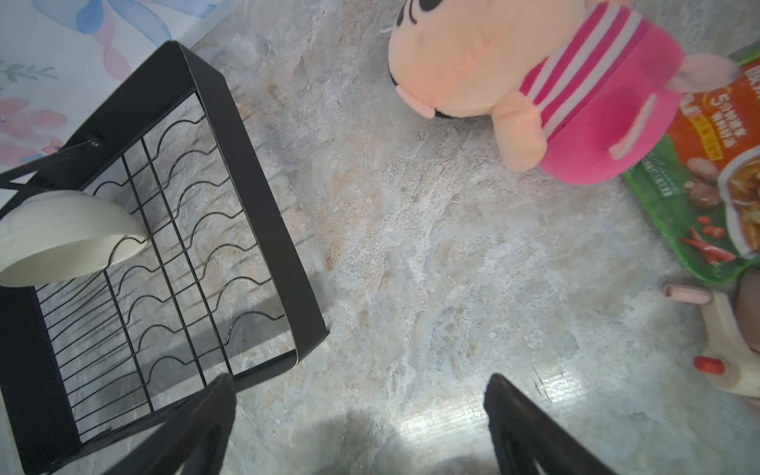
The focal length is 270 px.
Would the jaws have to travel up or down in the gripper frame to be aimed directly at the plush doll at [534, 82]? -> You'd move up.
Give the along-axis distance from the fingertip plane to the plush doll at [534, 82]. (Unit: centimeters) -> It's 12.1 cm.
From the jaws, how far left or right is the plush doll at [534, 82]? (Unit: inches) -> Approximately 4.0 in to the right.
